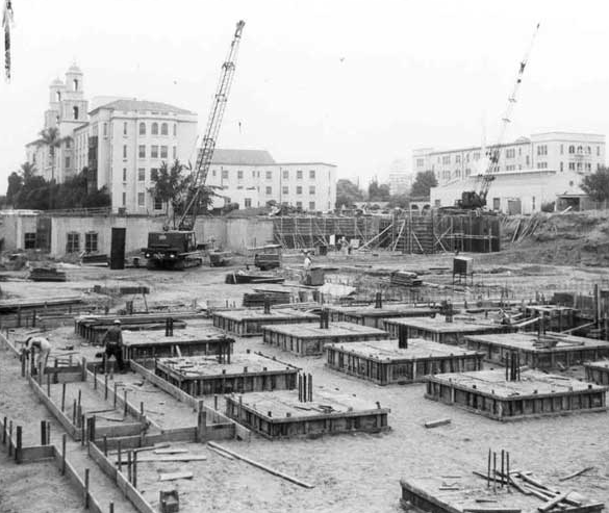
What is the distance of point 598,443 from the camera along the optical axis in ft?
50.2

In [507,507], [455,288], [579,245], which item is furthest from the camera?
[579,245]

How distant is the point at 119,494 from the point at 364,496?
3391mm

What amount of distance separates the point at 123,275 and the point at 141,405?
38.1 metres

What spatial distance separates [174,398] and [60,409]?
2.54 metres

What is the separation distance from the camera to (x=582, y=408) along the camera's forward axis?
1772 centimetres

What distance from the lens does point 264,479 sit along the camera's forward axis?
12.8 m

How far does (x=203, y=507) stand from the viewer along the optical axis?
11422 mm

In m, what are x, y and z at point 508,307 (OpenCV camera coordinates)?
(7.87, 1.97, 33.49)

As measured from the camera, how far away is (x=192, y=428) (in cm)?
1467

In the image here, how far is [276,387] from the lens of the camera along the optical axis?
19.2 m

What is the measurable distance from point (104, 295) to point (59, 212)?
39.6m

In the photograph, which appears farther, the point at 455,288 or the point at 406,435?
the point at 455,288

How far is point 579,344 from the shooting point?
23181 mm

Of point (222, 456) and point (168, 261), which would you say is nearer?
point (222, 456)

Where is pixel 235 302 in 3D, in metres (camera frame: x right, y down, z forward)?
(-3.06, 2.04, 38.68)

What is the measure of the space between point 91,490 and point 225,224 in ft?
206

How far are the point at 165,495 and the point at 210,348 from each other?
1249 centimetres

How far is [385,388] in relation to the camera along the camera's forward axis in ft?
66.0

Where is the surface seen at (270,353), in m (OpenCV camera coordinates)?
(-1.00, 2.82, 25.30)

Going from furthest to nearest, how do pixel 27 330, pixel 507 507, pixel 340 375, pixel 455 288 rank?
pixel 455 288
pixel 27 330
pixel 340 375
pixel 507 507

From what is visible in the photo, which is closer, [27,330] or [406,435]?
[406,435]

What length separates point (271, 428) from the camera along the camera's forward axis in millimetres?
15088
